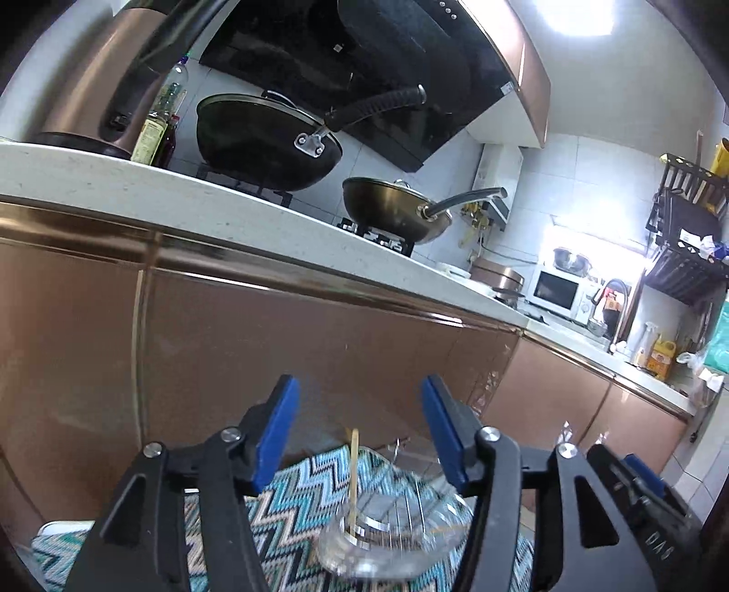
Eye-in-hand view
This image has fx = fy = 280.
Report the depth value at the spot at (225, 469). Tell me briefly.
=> The depth at the spot at (225, 469) is 6.4 cm.
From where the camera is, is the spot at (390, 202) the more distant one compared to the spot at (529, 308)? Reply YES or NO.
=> NO.
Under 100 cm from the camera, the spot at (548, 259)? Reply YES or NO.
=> NO.
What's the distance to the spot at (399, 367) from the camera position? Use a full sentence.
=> Seen from the camera, the spot at (399, 367) lies at a depth of 47.4 cm.
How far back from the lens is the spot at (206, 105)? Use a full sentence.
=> Seen from the camera, the spot at (206, 105) lies at a depth of 33.5 cm.
